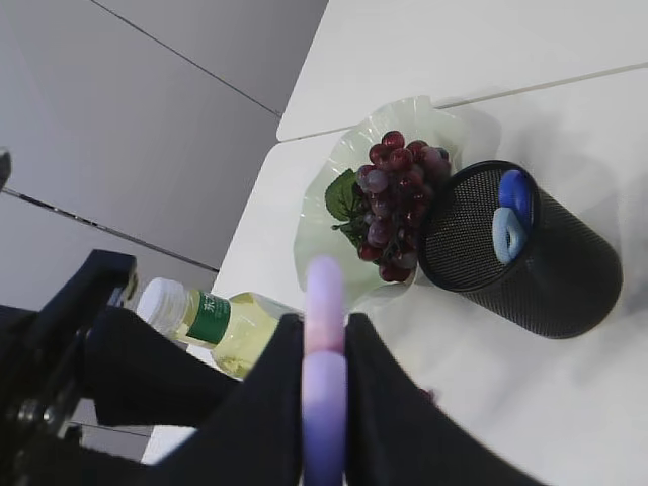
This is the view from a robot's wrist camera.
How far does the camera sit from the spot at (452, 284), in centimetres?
Somewhere near 28.6 cm.

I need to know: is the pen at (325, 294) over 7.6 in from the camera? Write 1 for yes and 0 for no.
0

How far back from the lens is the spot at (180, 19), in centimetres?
Looks like 108.0 cm.

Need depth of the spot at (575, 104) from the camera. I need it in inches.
The camera is 15.3 in from the spot at (575, 104).

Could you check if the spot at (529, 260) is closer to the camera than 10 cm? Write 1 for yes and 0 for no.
0

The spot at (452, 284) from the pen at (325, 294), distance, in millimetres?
197 mm or so.

